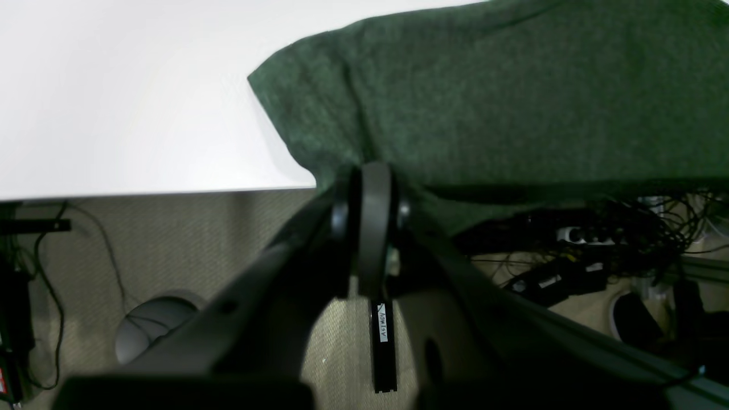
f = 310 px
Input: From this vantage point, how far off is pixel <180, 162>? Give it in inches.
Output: 5.3 in
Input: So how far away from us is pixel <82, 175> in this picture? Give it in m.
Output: 0.130 m
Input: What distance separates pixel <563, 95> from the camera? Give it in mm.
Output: 144 mm
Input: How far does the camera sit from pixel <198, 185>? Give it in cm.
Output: 13.4 cm
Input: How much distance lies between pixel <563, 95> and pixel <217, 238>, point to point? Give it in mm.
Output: 795 mm
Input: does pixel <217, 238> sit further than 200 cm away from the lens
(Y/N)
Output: N
